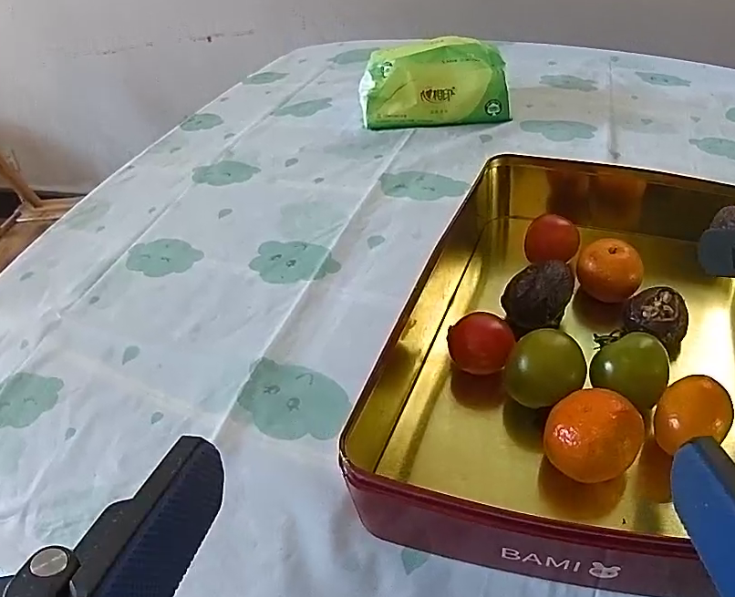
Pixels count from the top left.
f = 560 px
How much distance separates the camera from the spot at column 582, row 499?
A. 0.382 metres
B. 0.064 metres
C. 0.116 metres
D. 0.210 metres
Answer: D
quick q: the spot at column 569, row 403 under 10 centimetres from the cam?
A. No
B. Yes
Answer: A
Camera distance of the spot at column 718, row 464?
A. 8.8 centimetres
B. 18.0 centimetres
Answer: A
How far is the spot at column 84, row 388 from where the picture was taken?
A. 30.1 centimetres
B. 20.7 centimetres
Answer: A
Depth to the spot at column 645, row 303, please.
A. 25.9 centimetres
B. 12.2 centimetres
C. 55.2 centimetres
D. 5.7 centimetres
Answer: A
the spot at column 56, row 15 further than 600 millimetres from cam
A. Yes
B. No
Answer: A
